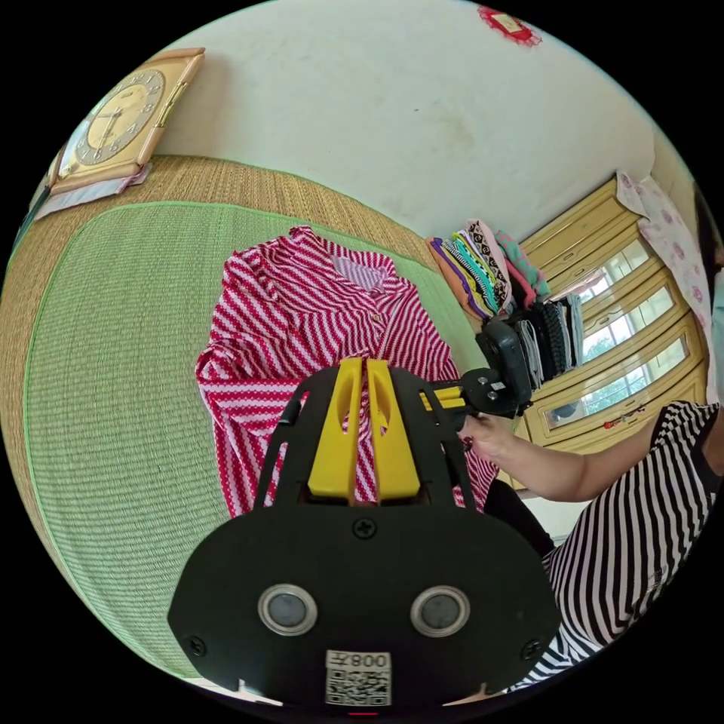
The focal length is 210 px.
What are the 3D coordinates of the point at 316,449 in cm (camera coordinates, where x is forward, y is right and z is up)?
(7.4, -1.8, -3.0)

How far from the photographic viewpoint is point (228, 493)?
0.153 metres

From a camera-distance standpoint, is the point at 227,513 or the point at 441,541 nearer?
the point at 441,541

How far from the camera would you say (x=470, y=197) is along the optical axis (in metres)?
0.692

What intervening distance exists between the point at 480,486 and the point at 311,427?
430 millimetres

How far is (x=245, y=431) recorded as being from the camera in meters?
0.184

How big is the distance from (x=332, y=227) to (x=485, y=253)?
0.634m

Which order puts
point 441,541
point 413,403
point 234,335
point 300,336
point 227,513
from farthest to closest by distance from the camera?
point 300,336, point 234,335, point 227,513, point 413,403, point 441,541

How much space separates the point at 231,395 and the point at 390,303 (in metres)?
0.363

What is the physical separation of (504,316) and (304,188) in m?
1.070

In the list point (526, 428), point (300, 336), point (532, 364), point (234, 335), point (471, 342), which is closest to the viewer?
point (234, 335)

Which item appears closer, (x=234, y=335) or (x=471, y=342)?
(x=234, y=335)

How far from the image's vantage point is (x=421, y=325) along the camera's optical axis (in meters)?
0.495

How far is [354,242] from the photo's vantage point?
475 millimetres

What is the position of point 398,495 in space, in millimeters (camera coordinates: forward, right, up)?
(62, 11, -41)

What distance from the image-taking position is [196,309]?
199 mm

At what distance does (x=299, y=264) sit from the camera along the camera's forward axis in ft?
1.073

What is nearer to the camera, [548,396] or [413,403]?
[413,403]

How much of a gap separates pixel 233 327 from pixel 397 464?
9.44 inches

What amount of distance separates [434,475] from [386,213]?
90.8 cm

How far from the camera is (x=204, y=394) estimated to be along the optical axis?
0.174 m

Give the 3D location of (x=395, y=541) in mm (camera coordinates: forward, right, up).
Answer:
(44, 8, -44)

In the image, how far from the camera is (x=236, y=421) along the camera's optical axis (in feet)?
0.590
